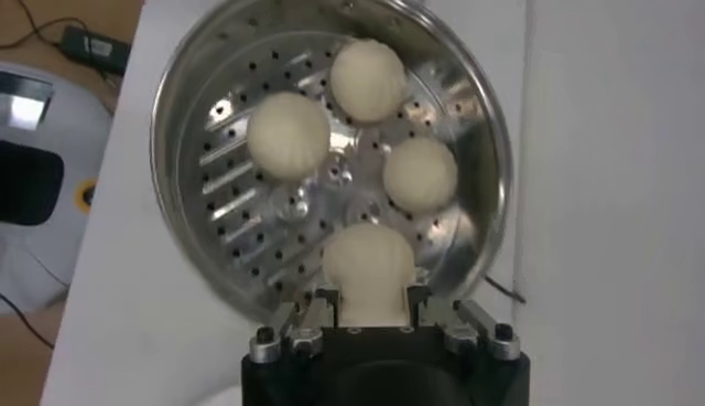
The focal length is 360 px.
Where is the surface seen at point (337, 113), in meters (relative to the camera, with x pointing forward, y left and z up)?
(0.361, 0.017, 0.096)

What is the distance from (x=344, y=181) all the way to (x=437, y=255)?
0.118 m

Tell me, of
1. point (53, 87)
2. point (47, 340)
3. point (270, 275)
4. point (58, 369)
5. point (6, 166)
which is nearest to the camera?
point (270, 275)

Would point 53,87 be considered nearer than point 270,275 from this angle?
No

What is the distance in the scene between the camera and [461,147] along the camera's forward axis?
1.205 feet

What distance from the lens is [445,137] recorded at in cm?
37.6

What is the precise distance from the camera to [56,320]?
3.196 feet

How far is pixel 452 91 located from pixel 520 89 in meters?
0.341

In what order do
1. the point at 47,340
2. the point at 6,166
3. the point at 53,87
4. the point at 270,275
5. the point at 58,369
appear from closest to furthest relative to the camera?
1. the point at 270,275
2. the point at 58,369
3. the point at 6,166
4. the point at 53,87
5. the point at 47,340

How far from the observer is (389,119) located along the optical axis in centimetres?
37.5

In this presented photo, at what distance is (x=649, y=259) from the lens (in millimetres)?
624

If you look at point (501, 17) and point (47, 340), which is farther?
point (47, 340)

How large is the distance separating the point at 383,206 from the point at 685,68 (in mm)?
722

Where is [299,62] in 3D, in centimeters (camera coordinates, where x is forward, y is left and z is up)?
(35.6, 5.5, 14.5)

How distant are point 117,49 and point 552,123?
1.153 metres

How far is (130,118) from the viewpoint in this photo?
44.0 centimetres

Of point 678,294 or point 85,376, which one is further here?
point 678,294

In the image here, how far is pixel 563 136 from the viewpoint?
61.4 cm

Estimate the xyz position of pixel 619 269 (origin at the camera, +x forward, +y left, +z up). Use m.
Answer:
(0.607, -0.447, -0.101)

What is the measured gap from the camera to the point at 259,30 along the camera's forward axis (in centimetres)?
33.3

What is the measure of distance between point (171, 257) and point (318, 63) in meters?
0.283

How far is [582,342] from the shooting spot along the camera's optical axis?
56.4cm

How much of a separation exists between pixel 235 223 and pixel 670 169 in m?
0.778
